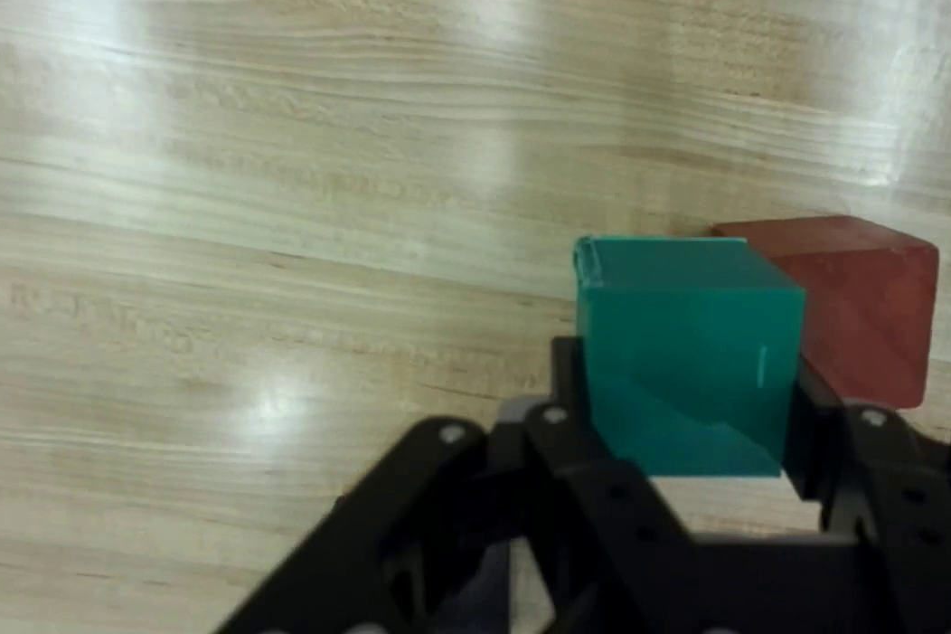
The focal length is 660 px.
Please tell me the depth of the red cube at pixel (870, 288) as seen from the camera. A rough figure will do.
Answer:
~18 cm
